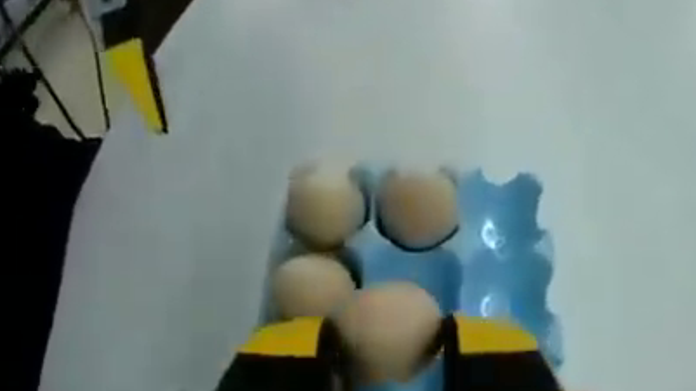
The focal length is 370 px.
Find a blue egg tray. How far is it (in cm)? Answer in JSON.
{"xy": [493, 270], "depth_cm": 17.7}
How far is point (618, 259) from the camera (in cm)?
19.6
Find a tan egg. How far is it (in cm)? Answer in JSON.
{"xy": [415, 204], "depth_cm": 17.6}
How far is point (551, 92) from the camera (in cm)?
28.2
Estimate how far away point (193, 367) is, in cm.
16.8
